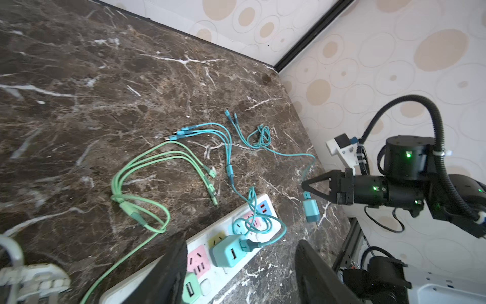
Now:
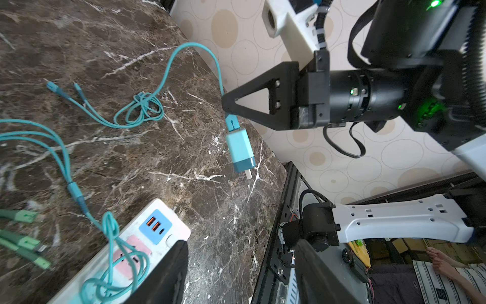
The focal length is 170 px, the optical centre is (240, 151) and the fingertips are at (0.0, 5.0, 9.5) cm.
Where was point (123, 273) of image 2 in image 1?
[258, 223]
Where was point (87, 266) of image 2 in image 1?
[233, 213]
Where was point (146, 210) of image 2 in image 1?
[261, 197]
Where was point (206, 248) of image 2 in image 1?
[283, 248]
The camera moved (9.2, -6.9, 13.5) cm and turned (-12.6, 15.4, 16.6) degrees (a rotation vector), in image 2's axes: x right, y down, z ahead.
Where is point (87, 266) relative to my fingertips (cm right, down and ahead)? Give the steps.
In image 1: (233, 213)
Lens distortion: small
Without the rotation = (233, 213) rotated by (12.6, -15.4, -16.6) degrees = (201, 181)
Disparity in x = 201 - 87 = 114 px
Pixels from centre = 201 - 240 = -39 px
Depth = (focal length · move right - pixels from centre · move ahead) / disparity = (170 · 9.2 - (-39) · 13.5) / 114 = (1564 - (-526.5)) / 114 = 2090.5 / 114 = 18.3 cm
Right of the camera ≈ -16.6 cm
Down from the camera ≈ 11.6 cm
Offset = (right, down, depth) - fingertips = (-16.6, 11.6, 18.3) - (0.0, 5.0, 9.5) = (-16.6, 6.6, 8.8) cm
If I closed now, would that point be between the fingertips? no
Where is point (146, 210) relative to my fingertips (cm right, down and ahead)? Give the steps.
In image 1: (261, 197)
Lens distortion: small
Without the rotation = (261, 197) rotated by (12.6, -15.4, -16.6) degrees = (222, 158)
Disparity in x = 222 - 146 = 76 px
Pixels from centre = 222 - 240 = -18 px
Depth = (focal length · move right - pixels from centre · move ahead) / disparity = (170 · 9.2 - (-18) · 13.5) / 76 = (1564 - (-243)) / 76 = 1807 / 76 = 23.8 cm
Right of the camera ≈ -13.2 cm
Down from the camera ≈ 7.7 cm
Offset = (right, down, depth) - fingertips = (-13.2, 7.7, 23.8) - (0.0, 5.0, 9.5) = (-13.2, 2.7, 14.3) cm
If I closed now, would that point be between the fingertips? no
